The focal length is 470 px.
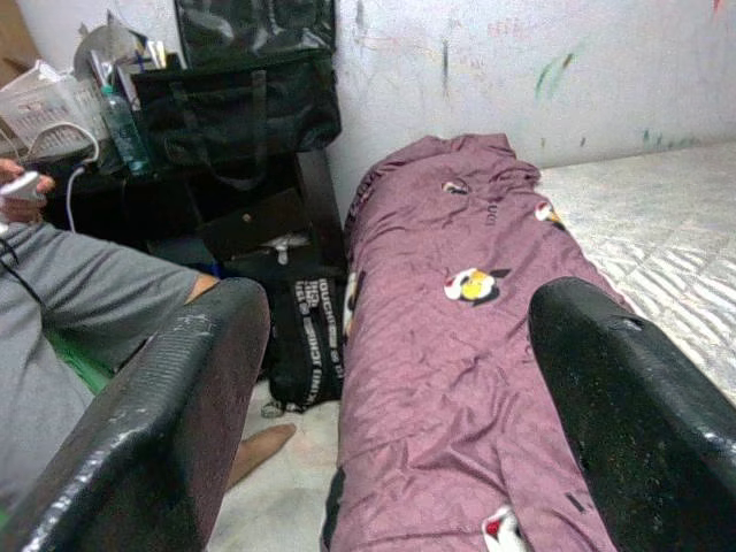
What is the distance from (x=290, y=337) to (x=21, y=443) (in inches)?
28.93

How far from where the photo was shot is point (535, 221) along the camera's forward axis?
1026 millimetres

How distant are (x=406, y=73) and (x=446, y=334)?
2.977 ft

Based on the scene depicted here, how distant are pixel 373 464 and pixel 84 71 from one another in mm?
1227

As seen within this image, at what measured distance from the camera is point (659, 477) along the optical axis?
6.1 centimetres

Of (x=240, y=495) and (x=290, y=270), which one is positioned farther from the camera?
(x=290, y=270)

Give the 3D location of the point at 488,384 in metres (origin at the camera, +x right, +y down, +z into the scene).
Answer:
(0.156, 0.145, 0.626)

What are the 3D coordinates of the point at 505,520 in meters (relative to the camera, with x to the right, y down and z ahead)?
(0.130, 0.236, 0.453)

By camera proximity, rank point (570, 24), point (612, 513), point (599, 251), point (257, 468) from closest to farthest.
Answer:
point (612, 513) → point (599, 251) → point (257, 468) → point (570, 24)

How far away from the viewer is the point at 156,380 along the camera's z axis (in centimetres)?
6.2

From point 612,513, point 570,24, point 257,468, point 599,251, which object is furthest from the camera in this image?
point 570,24

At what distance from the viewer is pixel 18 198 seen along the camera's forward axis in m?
0.761

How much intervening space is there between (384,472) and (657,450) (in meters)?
0.514

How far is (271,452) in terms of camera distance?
112.1 centimetres

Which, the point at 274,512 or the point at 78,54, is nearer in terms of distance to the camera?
the point at 274,512

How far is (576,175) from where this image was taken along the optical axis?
4.393ft

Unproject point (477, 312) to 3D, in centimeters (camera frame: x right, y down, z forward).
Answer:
(17.6, 6.0, 77.5)

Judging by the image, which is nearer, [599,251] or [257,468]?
[599,251]

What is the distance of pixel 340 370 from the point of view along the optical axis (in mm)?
1241

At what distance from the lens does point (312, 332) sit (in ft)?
4.055

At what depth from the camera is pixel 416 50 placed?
52.14 inches

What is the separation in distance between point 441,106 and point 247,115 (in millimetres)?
613

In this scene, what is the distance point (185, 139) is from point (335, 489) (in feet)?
2.735
